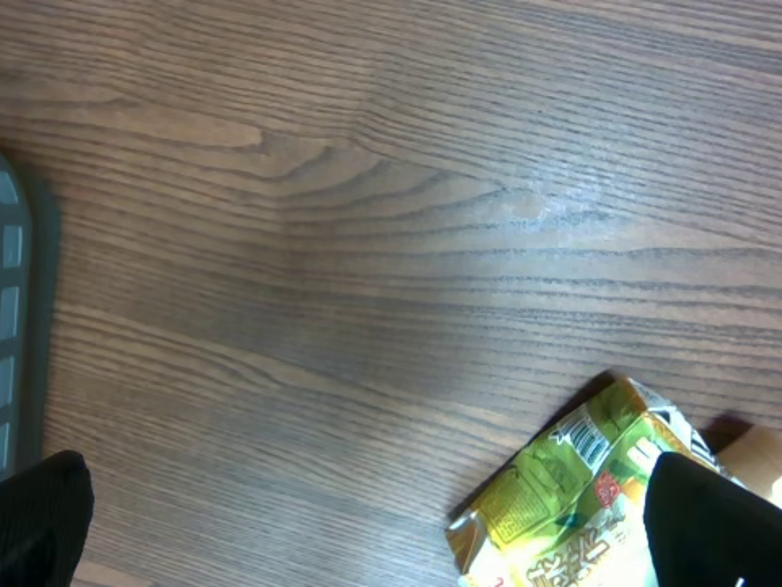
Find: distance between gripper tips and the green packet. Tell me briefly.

Something like 0.203 metres.

